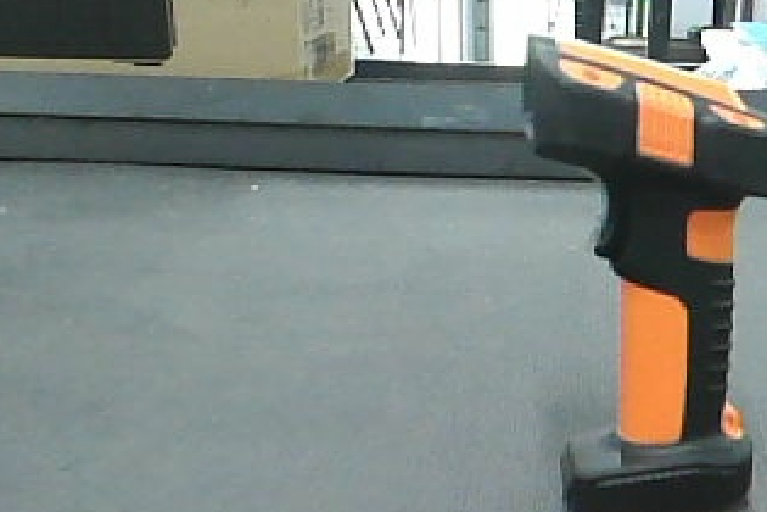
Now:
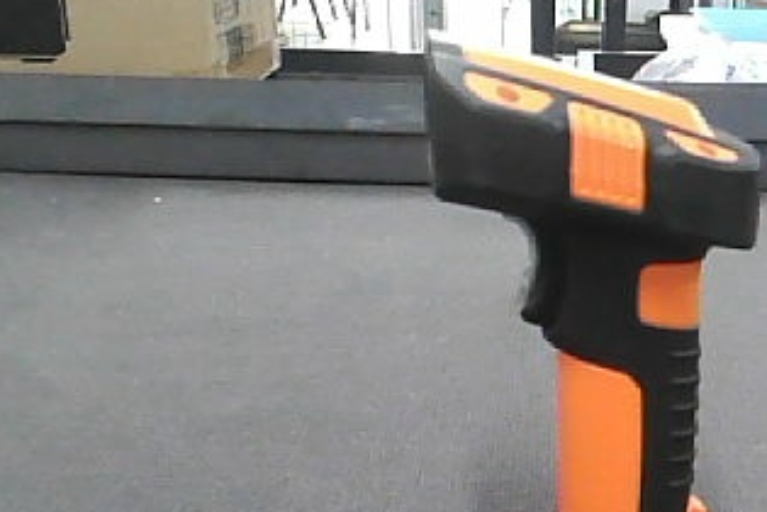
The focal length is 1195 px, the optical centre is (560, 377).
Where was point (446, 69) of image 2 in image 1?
[544, 56]
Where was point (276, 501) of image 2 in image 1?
[384, 418]
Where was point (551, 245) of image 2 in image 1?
[619, 194]
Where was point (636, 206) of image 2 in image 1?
[687, 161]
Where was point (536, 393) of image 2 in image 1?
[595, 343]
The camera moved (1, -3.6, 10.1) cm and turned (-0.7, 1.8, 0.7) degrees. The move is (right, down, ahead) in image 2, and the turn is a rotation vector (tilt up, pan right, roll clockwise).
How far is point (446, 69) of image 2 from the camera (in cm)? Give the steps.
Same point in image 1: (544, 56)
Lens distortion: small
Corrected for the turn = (544, 56) rotated by (0.7, -1.8, -0.7) degrees = (502, 40)
Shift in x = 502 − 446 = 56 px
Pixels from centre = 502 − 560 = -58 px
Depth = (focal length × move right − pixels from centre × move ahead) ÷ shift = (1195 × 1 − (-58) × 10.1) ÷ 56 = (1195 − (-585.8)) ÷ 56 = 1780.8 ÷ 56 = 31.8 cm
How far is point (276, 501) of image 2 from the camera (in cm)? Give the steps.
Same point in image 1: (384, 418)
Lens distortion: small
Corrected for the turn = (384, 418) rotated by (0.7, -1.8, -0.7) degrees = (346, 406)
Shift in y = 406 − 501 = -95 px
Pixels from centre = 406 − 377 = 29 px
Depth = (focal length × move down − pixels from centre × move ahead) ÷ shift = (1195 × (-3.6) − 29 × 10.1) ÷ (-95) = (-4302 − 292.9) ÷ (-95) = -4594.9 ÷ (-95) = 48.4 cm
